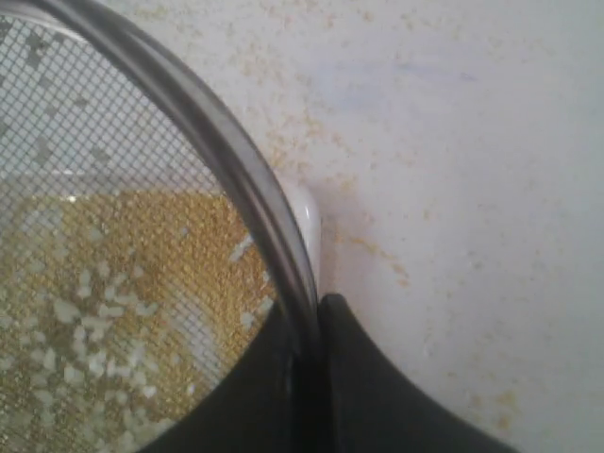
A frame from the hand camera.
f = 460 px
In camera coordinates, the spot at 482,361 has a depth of 230 mm.
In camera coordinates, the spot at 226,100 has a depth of 293 mm.
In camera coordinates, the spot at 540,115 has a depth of 272 mm.
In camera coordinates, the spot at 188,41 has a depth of 311 mm.
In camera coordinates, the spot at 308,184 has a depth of 269 mm.
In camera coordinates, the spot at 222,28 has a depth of 312 mm.
